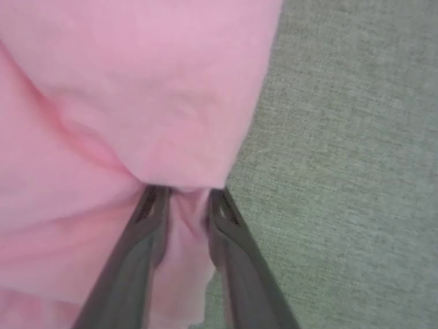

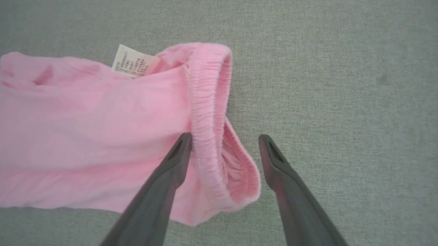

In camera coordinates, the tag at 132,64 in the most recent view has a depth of 171 mm.
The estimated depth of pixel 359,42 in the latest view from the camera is 156 mm.
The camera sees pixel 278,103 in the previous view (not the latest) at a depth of 108 mm.
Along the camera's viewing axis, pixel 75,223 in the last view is 167 mm out.
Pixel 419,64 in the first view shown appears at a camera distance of 112 mm.
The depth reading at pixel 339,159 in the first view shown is 110 mm.
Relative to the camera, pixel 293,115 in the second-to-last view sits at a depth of 108 mm.
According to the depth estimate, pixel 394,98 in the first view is 111 mm from the camera.
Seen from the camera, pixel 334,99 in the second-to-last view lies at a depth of 109 mm.
